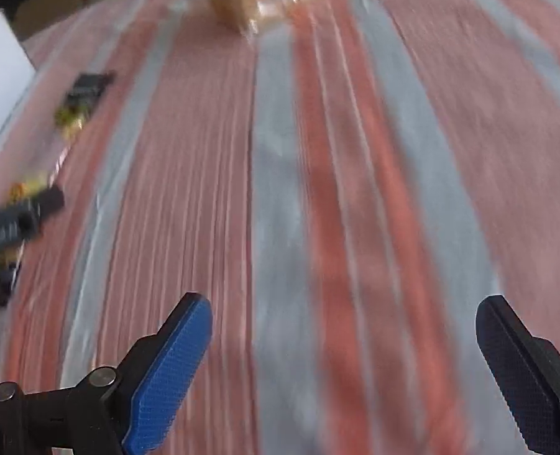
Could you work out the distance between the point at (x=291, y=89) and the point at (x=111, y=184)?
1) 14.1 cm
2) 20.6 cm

1

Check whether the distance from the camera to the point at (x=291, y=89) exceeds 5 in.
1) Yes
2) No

1

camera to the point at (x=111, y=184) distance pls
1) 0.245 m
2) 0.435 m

1

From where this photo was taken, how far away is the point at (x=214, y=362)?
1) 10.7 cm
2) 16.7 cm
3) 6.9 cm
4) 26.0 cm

2

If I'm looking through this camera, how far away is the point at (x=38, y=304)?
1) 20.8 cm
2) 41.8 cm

1

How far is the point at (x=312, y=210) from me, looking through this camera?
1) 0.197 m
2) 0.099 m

1

